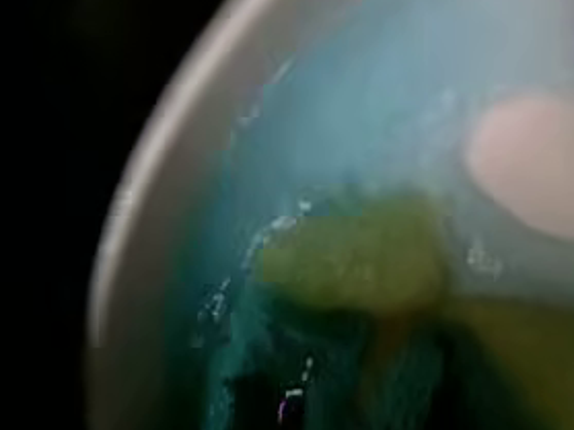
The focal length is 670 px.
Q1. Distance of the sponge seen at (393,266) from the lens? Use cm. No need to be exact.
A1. 10

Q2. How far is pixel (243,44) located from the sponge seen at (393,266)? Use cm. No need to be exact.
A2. 4

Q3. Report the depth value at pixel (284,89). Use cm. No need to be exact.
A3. 9

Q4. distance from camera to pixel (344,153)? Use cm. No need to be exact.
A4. 9

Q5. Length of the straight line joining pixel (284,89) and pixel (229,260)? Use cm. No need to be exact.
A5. 3

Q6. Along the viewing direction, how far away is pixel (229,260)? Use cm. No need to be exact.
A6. 10

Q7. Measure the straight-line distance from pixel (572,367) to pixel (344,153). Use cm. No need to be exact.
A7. 5

